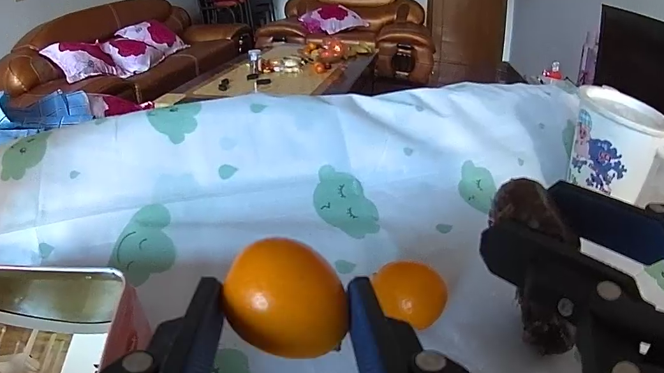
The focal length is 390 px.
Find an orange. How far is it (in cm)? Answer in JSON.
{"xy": [286, 304], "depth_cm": 10.3}
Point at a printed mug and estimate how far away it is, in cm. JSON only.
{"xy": [615, 160], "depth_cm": 21.7}
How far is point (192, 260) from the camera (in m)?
0.238
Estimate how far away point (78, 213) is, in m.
0.253
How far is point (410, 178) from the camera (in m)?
0.296
